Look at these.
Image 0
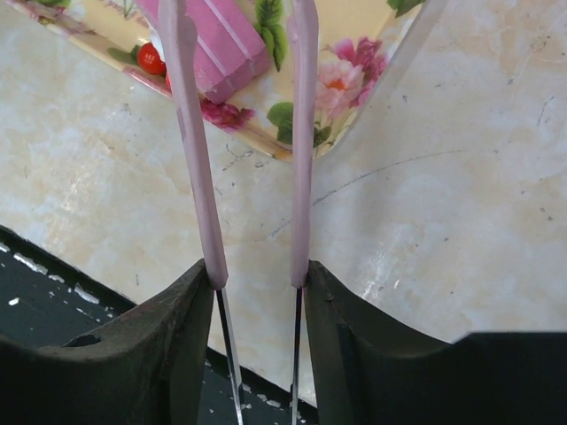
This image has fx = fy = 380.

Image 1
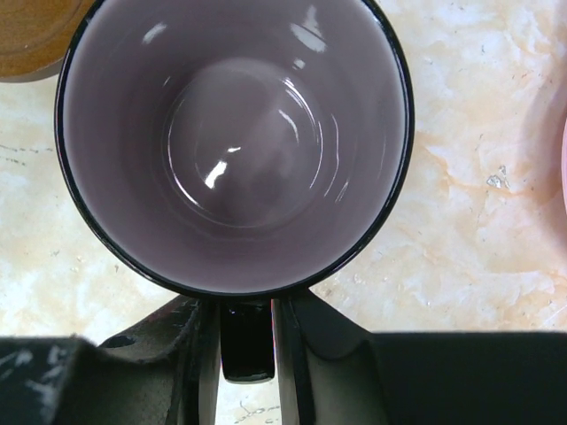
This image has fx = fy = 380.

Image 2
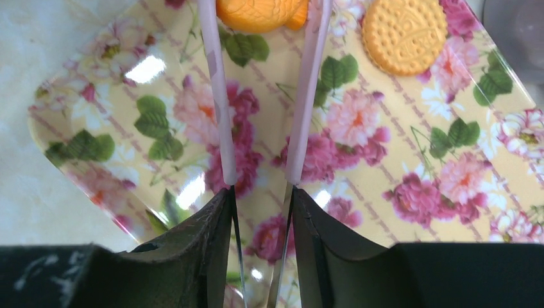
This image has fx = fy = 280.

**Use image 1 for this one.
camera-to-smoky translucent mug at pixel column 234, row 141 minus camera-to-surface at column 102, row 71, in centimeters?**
roughly 4.7 cm

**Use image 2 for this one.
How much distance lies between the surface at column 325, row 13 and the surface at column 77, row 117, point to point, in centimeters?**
roughly 13.4 cm

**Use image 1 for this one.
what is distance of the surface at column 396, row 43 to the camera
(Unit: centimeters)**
roughly 9.3 cm

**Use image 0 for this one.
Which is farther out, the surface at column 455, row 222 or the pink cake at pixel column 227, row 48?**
the surface at column 455, row 222

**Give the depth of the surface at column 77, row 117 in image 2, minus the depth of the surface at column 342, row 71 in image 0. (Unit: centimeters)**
-4.5 cm

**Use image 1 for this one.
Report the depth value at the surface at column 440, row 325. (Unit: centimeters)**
roughly 20.5 cm

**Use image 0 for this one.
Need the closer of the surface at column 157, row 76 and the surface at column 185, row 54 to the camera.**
the surface at column 185, row 54

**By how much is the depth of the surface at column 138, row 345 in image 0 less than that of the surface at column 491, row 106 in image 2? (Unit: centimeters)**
10.3 cm

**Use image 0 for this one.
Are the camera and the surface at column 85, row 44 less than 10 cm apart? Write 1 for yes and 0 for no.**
0

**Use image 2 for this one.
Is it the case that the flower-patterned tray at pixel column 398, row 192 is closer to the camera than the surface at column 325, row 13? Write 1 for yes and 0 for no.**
0

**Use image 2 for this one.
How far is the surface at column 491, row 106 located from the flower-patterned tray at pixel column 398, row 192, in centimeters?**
roughly 8.0 cm

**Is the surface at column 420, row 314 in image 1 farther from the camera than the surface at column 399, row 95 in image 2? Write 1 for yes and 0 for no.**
1

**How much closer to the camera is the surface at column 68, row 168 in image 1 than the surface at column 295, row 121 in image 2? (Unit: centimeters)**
5.0 cm

